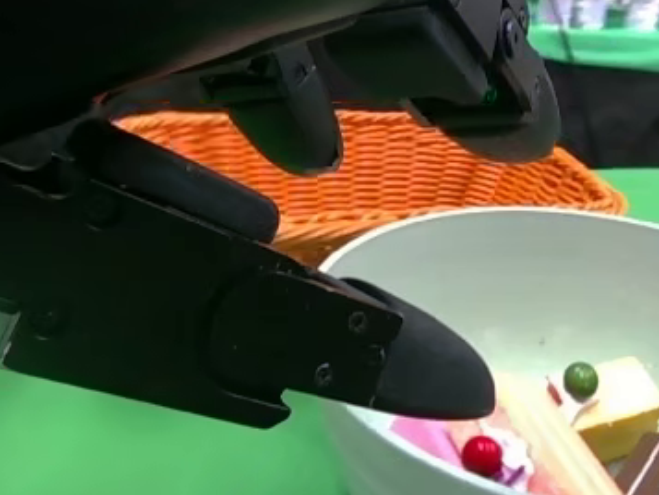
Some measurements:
| point (429, 434) depth estimate | 24.9 cm |
| point (13, 436) depth estimate | 34.0 cm |
| point (541, 425) depth estimate | 26.5 cm |
| point (586, 122) depth estimate | 104.9 cm |
| point (595, 266) depth estimate | 33.3 cm |
| point (552, 427) depth estimate | 26.4 cm |
